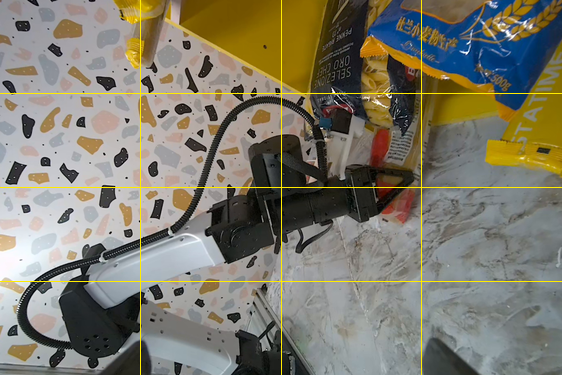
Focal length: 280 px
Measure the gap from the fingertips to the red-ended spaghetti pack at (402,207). 14.3 inches.
